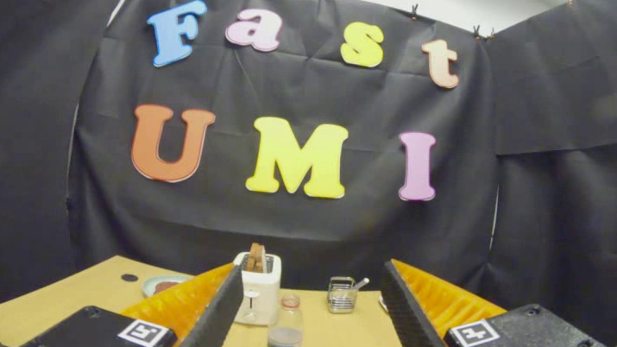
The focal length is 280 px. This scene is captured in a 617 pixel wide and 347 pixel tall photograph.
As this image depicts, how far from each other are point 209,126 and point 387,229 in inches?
30.28

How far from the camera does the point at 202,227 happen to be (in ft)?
2.972

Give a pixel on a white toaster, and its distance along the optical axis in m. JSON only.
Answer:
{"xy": [258, 288], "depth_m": 0.573}

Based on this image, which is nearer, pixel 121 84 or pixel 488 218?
pixel 121 84

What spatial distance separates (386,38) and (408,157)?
631 millimetres

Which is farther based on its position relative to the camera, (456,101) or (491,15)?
(491,15)

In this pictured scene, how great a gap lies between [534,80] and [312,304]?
1321 millimetres

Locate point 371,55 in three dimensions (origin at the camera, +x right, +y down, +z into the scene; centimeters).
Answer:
(26.6, -56.8, 107.9)

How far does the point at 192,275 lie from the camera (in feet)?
2.882

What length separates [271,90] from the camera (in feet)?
3.297

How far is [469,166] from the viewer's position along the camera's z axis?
3.485 feet

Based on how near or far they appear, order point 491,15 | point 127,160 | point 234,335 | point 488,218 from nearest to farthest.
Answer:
point 234,335, point 127,160, point 488,218, point 491,15

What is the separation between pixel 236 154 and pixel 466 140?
942mm

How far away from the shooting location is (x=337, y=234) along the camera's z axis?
96.3 cm

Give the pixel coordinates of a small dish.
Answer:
[165,284]

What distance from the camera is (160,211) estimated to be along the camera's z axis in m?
0.891

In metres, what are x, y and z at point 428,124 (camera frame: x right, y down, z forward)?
(0.487, -0.222, 1.060)

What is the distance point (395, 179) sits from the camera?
101.3 centimetres

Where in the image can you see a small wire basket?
(343, 294)

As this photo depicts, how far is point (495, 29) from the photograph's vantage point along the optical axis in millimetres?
1215
